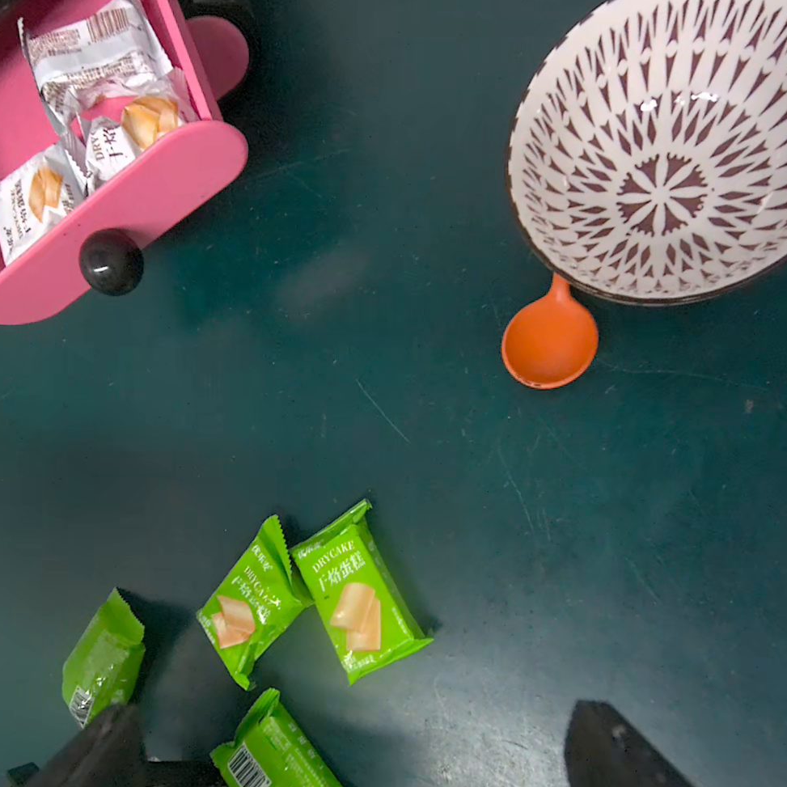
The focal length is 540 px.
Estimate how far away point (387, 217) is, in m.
0.31
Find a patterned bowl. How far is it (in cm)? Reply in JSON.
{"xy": [696, 116], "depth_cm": 22.5}
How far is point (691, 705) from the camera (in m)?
0.23
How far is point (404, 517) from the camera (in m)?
0.29
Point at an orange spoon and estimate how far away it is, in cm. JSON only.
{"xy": [550, 335], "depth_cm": 25.8}
